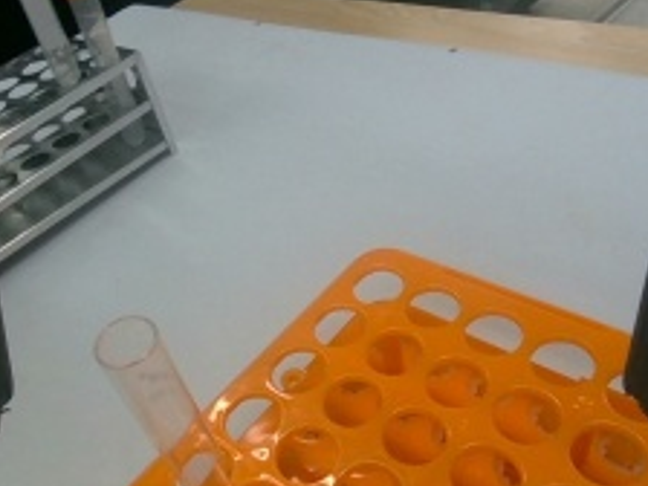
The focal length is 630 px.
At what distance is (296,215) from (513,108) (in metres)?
0.148

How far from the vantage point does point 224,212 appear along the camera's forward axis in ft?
1.200

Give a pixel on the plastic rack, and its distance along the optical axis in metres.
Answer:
(412, 464), 0.176 metres

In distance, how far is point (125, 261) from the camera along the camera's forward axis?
34.6 centimetres

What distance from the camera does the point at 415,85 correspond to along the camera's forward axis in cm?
43.5

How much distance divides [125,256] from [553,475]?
259mm

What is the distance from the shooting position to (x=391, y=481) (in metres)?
0.173

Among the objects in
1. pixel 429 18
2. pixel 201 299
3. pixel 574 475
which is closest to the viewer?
pixel 574 475

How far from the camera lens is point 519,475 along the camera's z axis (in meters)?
0.168

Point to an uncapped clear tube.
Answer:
(157, 400)

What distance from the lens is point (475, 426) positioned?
0.590 feet

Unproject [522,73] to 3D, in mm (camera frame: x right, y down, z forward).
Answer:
(125, -107, 418)

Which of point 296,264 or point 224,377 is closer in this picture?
point 224,377

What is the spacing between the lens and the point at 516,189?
33.3 cm

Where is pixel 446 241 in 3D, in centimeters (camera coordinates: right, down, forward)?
(5.9, 0.0, 31.3)

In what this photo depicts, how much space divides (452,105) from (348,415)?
26.4 centimetres

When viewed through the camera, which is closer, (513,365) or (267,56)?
(513,365)

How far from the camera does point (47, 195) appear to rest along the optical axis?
1.209 ft

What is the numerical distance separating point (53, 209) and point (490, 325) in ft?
0.894
